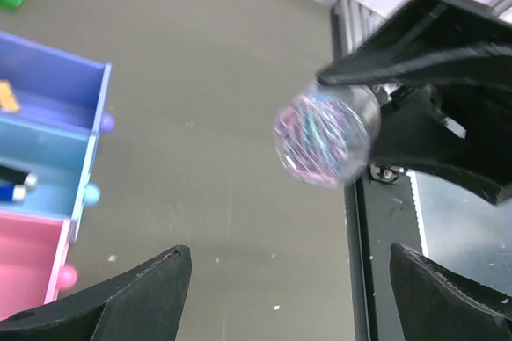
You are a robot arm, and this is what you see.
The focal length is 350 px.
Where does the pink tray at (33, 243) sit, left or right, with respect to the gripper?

Left

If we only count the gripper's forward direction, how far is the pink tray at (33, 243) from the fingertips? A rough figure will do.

8 centimetres

